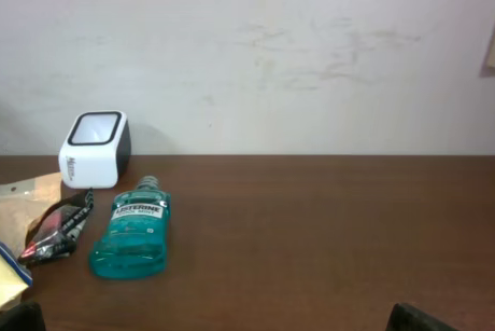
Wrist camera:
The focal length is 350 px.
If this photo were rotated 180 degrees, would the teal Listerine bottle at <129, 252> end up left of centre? no
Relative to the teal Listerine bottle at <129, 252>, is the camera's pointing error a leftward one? no
